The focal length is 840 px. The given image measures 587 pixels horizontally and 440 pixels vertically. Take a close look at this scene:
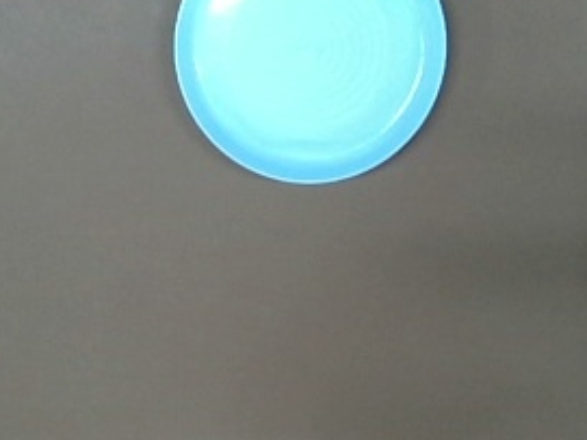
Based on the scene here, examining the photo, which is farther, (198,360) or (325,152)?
(198,360)

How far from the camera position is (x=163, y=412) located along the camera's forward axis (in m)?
0.653

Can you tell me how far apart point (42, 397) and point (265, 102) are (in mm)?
290

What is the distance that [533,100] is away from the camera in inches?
23.10

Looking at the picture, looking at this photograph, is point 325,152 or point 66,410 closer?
point 325,152

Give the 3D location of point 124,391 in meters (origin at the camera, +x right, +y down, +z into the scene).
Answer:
(-0.131, 0.132, 0.651)

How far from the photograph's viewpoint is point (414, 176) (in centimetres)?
60.3

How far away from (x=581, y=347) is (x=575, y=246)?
0.077 metres

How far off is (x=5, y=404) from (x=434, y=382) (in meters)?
0.333

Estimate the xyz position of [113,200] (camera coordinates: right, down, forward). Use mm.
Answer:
(-133, -15, 619)

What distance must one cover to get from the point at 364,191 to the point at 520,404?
199mm

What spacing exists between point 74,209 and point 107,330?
3.80 inches

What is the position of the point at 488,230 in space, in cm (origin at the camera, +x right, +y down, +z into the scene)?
(14.0, 0.7, 60.9)

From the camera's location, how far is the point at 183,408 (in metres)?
0.651

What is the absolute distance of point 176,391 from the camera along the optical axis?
25.54 inches

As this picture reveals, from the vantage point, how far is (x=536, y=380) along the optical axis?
63.1cm

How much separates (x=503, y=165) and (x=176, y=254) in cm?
24.6

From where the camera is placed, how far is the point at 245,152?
1.951ft

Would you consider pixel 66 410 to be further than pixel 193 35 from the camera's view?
Yes

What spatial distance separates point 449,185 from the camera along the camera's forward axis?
0.603 metres

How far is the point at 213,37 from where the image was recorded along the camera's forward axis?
58.1 cm
